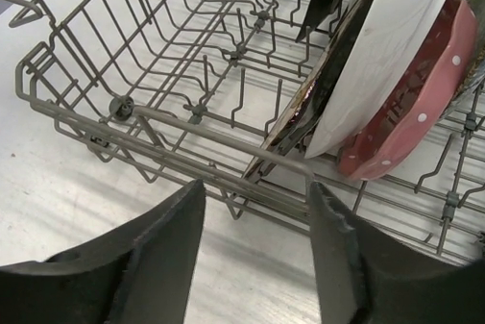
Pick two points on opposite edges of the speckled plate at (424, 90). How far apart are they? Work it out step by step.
Actual size: about 15.8 cm
Edge pixels: (358, 179), (473, 14)
Apparent size = sqrt((473 - 358)^2 + (179 - 14)^2) = 201 px
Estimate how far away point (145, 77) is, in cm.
53.7
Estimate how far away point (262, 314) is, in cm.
37.2
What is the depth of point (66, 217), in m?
0.44
